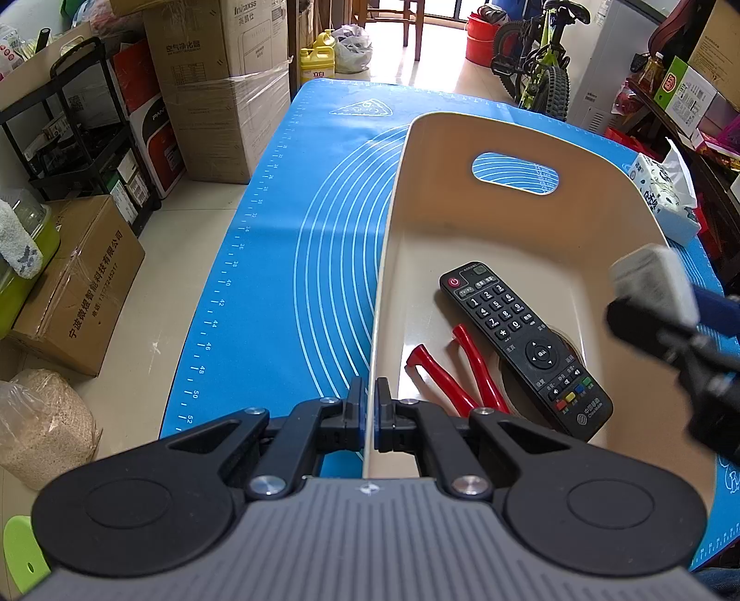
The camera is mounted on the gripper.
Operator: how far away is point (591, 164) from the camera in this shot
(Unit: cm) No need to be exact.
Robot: Around 23 centimetres.
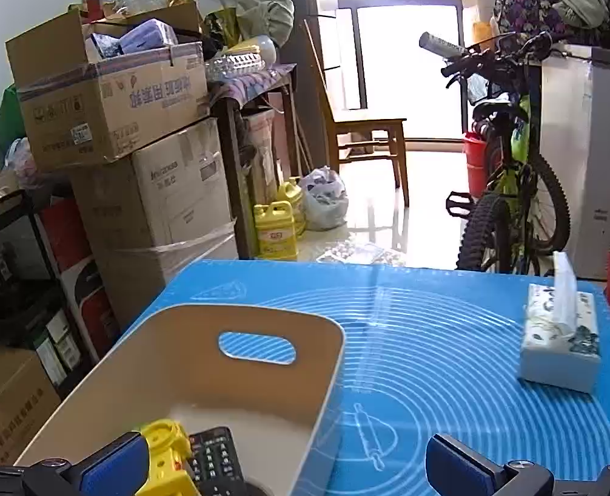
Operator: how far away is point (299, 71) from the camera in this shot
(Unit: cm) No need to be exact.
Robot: Around 204 centimetres.
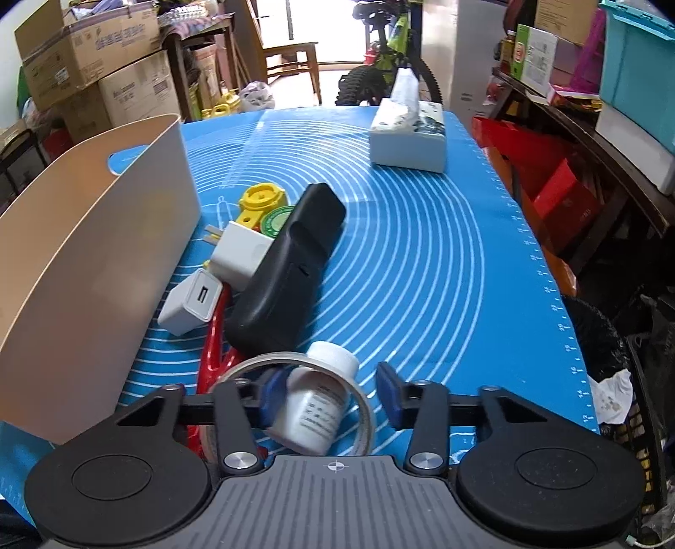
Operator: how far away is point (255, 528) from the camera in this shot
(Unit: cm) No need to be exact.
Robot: Around 4 centimetres.
